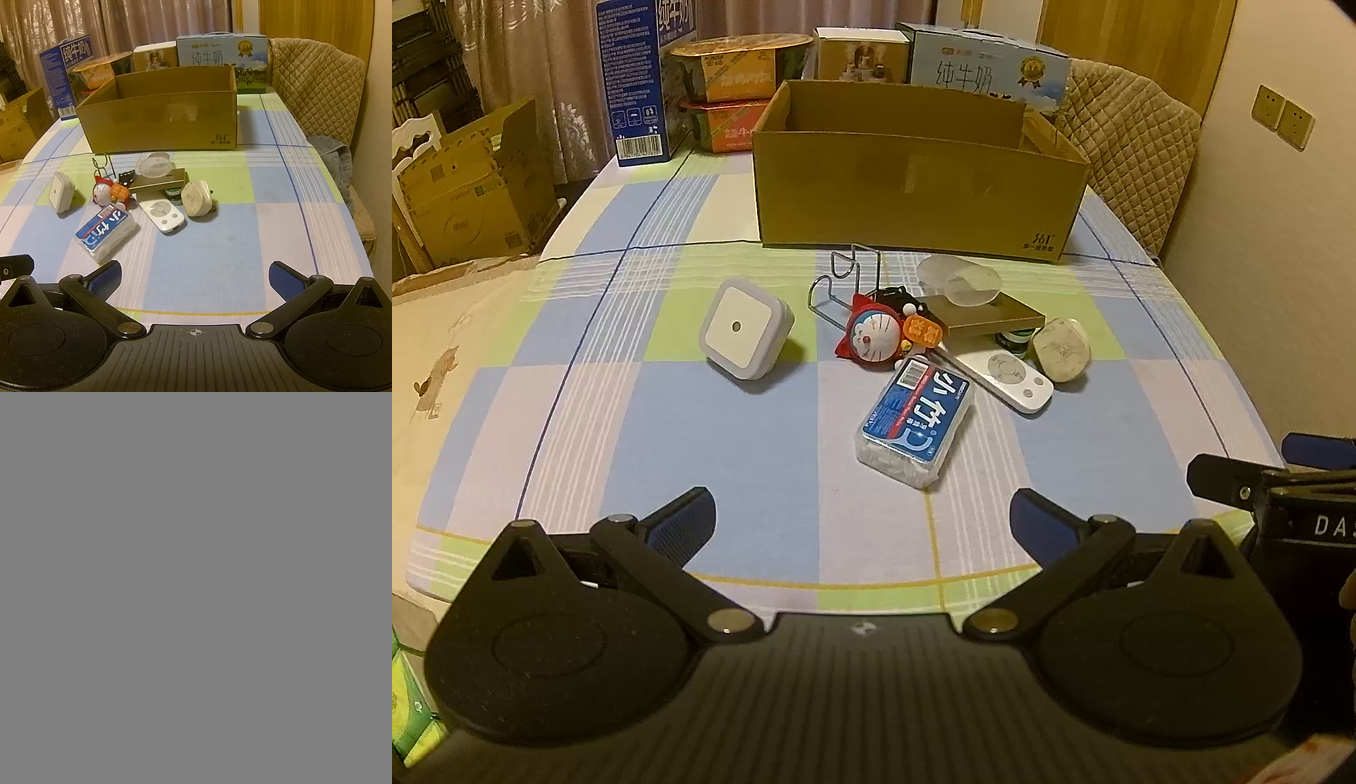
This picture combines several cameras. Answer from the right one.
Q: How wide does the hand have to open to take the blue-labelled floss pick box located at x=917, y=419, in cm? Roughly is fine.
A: Just about 6 centimeters.
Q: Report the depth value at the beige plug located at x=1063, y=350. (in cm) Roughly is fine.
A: Approximately 34 centimeters.
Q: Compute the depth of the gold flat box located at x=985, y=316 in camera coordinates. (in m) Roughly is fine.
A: 0.34 meters.
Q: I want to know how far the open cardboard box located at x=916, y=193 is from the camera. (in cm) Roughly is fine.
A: About 40 centimeters from the camera.
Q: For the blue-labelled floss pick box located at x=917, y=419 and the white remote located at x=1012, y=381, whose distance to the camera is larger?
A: The white remote, it's more distant.
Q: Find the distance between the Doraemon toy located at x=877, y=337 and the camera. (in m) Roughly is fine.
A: It's roughly 0.32 meters from the lens.
